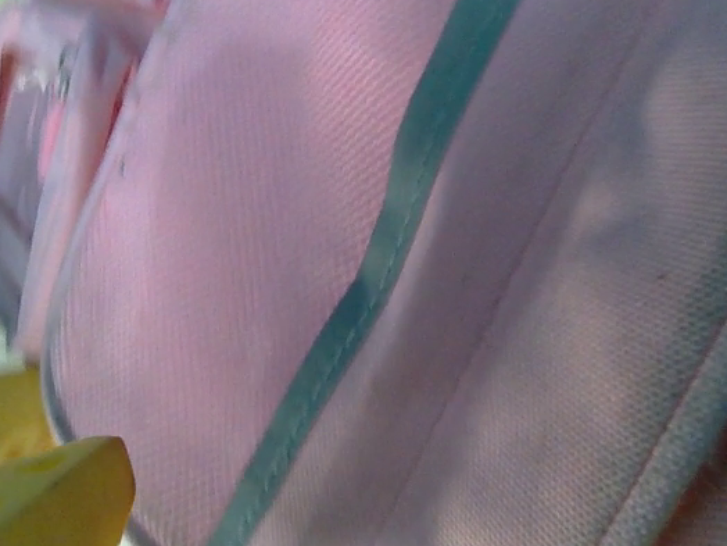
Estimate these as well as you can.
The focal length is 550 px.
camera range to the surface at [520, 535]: 3.3 inches
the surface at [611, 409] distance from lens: 3.0 inches
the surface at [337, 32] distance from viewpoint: 4.5 inches
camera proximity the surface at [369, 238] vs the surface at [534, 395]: The surface at [534, 395]
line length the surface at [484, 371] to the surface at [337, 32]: 3.0 inches
